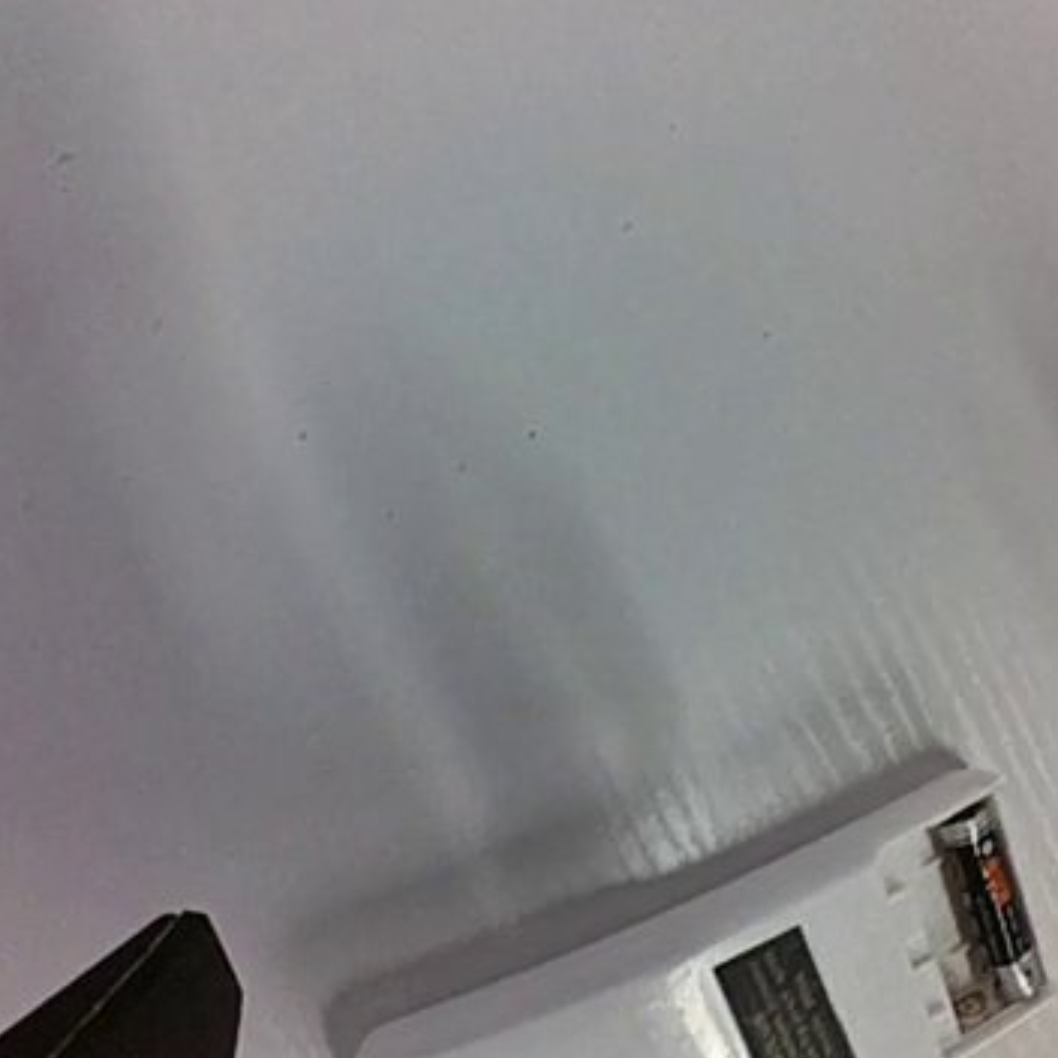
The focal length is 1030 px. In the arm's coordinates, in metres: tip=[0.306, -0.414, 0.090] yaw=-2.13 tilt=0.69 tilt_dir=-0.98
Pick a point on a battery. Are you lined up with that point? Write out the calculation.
Battery: pixel (975, 849)
Going straight down, the gripper lands at: (509, 842)
Gap right in the image ≈ 0.085 m
Gap up in the image ≈ -0.004 m
Image right, in the arm's axes = (cos(yaw), sin(yaw)) = (cos(-2.13), sin(-2.13)) = (-0.531, -0.848)
Image up, in the arm's axes = (-sin(yaw), cos(yaw)) = (0.848, -0.531)
Move = gap right · image right + gap up · image up = 0.085 · (-0.531, -0.848) + (-0.004) · (0.848, -0.531) = (-0.049, -0.070) m
Goal = tip + move = (0.306, -0.414) + (-0.049, -0.070) = (0.257, -0.484) m
Distance to move = √((-0.049)² + (-0.070)²) = 0.085 m
Lined up (within 0.02 m)? 0.085 ≥ 0.02, so no
